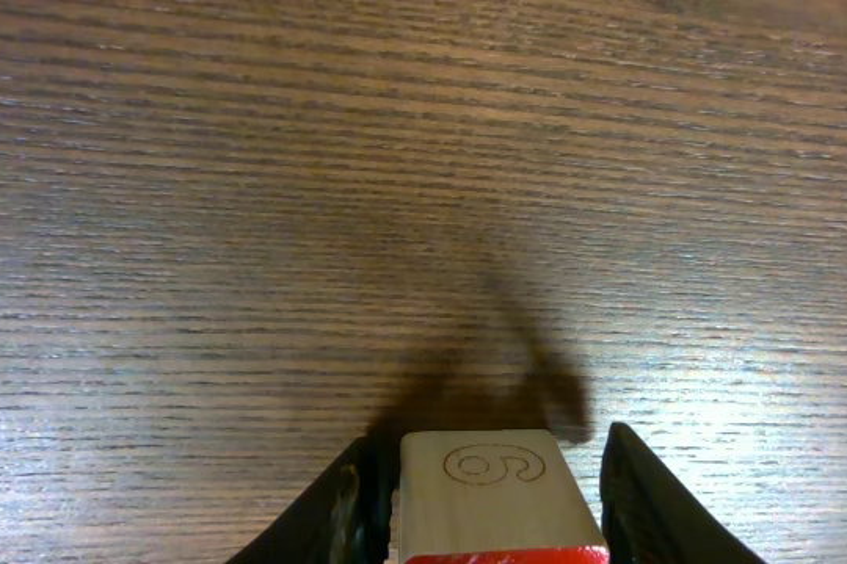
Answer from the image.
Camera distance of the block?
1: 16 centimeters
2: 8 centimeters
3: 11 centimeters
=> 2
